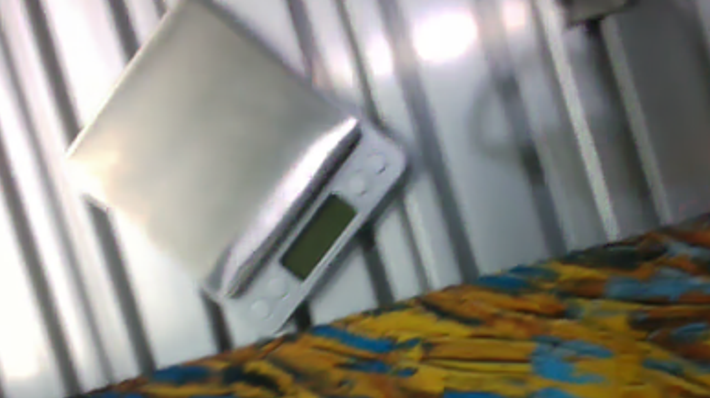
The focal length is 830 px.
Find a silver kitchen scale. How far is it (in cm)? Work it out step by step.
Pixel: (237, 164)
Edges: (119, 79), (341, 248)
Apparent size = √((341 − 119)² + (248 − 79)²) = 279 px
True size ≈ 12.2 cm
Distance = focal length × true size ÷ apparent size = 830 × 12.2 ÷ 279 = 36.3 cm
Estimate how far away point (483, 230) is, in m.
0.359
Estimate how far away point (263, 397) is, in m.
0.379
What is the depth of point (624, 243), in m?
0.347
